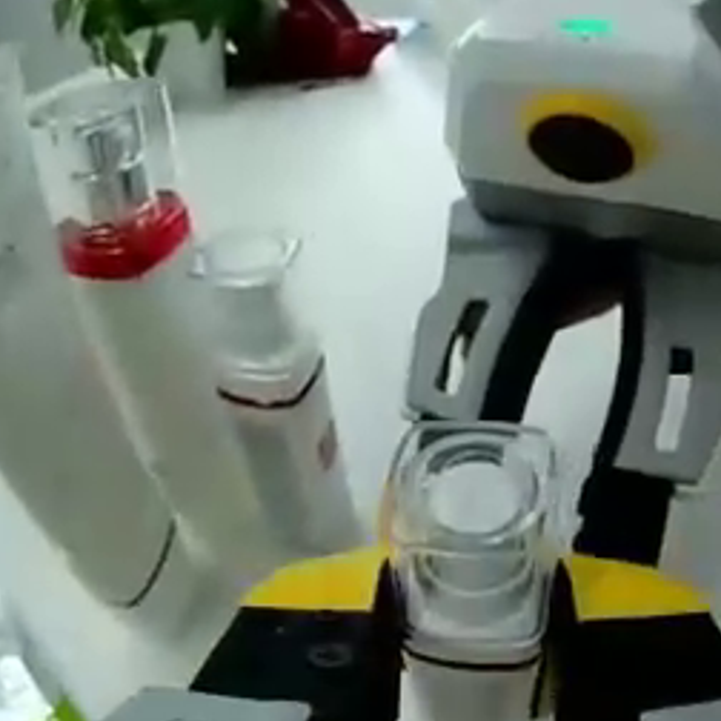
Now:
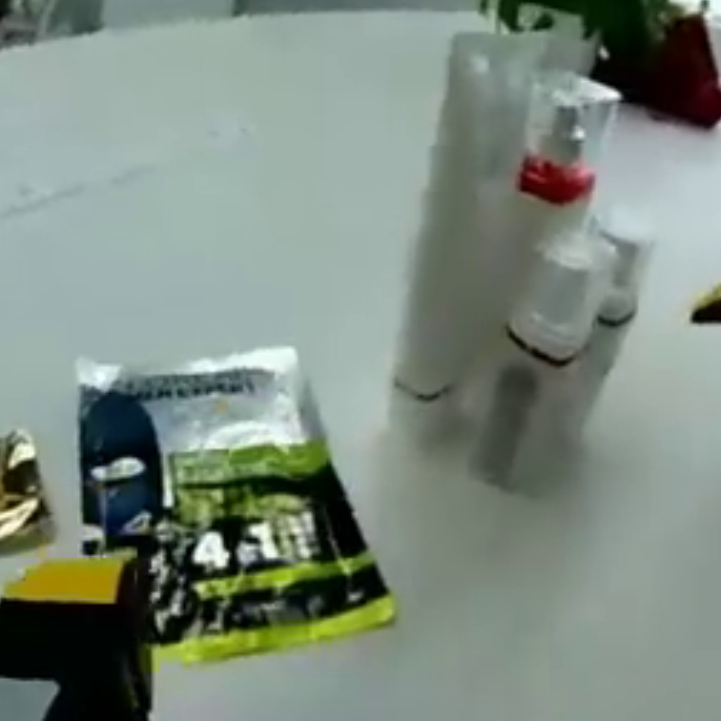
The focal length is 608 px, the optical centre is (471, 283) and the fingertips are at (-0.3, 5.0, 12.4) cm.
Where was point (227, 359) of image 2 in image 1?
out of view
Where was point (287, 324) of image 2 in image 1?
out of view
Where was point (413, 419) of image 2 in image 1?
[144, 617]
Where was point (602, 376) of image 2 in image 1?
[324, 426]
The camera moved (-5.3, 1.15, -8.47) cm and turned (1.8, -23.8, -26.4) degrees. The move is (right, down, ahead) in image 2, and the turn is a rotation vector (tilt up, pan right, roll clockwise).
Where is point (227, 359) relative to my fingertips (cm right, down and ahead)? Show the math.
In image 1: out of view, so can't triangulate
Depth ~ 30.4 cm
Right of the camera ~ -13.0 cm
Down from the camera ~ 4.0 cm
From the fingertips = (right, down, depth) - fingertips = (-13.0, 4.0, 30.4) - (-0.3, 5.0, 12.4) = (-12.7, -1.0, 18.0) cm
Would the fingertips close on that exact spot? no
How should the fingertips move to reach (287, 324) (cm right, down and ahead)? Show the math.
In image 1: out of view, so can't triangulate
Depth ~ 33.9 cm
Right of the camera ~ -10.6 cm
Down from the camera ~ 2.4 cm
From the fingertips = (right, down, depth) - fingertips = (-10.6, 2.4, 33.9) - (-0.3, 5.0, 12.4) = (-10.3, -2.6, 21.5) cm
Would the fingertips close on that exact spot? no
